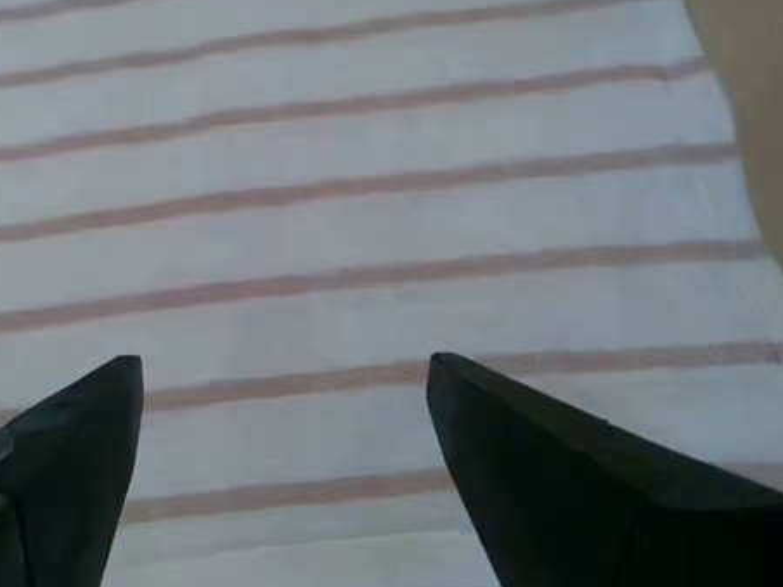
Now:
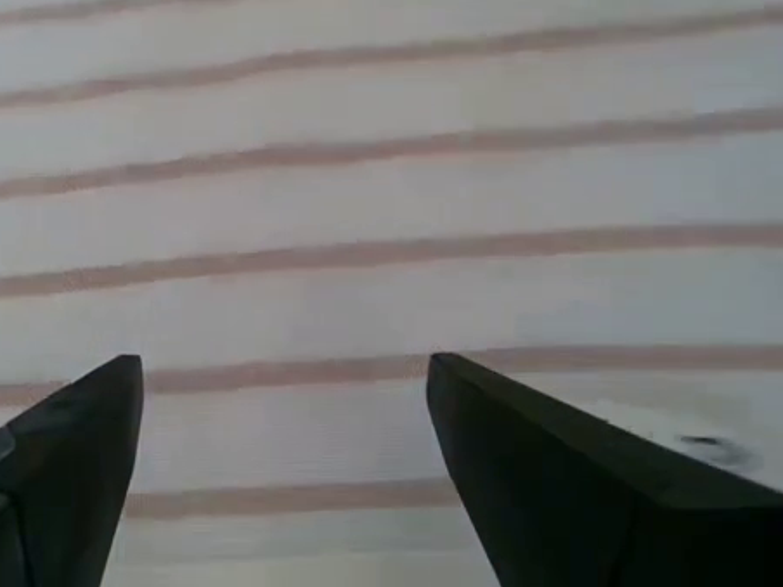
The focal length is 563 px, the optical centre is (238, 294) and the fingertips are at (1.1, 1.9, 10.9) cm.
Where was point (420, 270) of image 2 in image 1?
[363, 296]
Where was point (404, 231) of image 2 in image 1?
[346, 262]
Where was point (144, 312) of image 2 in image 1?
[119, 341]
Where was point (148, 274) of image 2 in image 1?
[119, 307]
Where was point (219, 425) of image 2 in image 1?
[196, 436]
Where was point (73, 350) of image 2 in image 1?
[52, 379]
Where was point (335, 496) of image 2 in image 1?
[306, 494]
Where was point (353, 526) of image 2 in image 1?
[331, 519]
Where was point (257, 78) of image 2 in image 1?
[207, 133]
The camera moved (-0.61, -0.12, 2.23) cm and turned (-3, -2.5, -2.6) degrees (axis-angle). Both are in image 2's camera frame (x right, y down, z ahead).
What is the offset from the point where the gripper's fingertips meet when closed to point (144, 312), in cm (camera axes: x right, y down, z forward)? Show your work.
In image 1: (119, 341)
Lens distortion: small
Corrected for the turn = (119, 341) rotated by (3, 2.5, 2.6) degrees = (143, 306)
Disparity in y = 306 - 312 = -6 px, too small to triangulate
Depth by eye ≈ 16.2 cm
Right of the camera = (x - centre x) · depth / focal length = (144 - 238) · 16.2 / 563 = -2.7 cm
Down from the camera = (y - centre y) · depth / focal length = (312 - 294) · 16.2 / 563 = 0.5 cm
Offset = (right, down, depth) - fingertips = (-2.7, 0.5, 16.2) - (1.1, 1.9, 10.9) = (-3.8, -1.4, 5.3) cm
Between the fingers? no
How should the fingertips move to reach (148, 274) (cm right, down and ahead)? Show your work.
In image 1: (119, 307)
Lens distortion: small
Corrected for the turn = (119, 307) rotated by (3, 2.5, 2.6) degrees = (145, 273)
Disparity in x = 145 - 148 = -3 px, too small to triangulate
Depth by eye ≈ 16.5 cm
Right of the camera = (x - centre x) · depth / focal length = (148 - 238) · 16.5 / 563 = -2.6 cm
Down from the camera = (y - centre y) · depth / focal length = (274 - 294) · 16.5 / 563 = -0.6 cm
Offset = (right, down, depth) - fingertips = (-2.6, -0.6, 16.5) - (1.1, 1.9, 10.9) = (-3.7, -2.5, 5.6) cm
Between the fingers? no
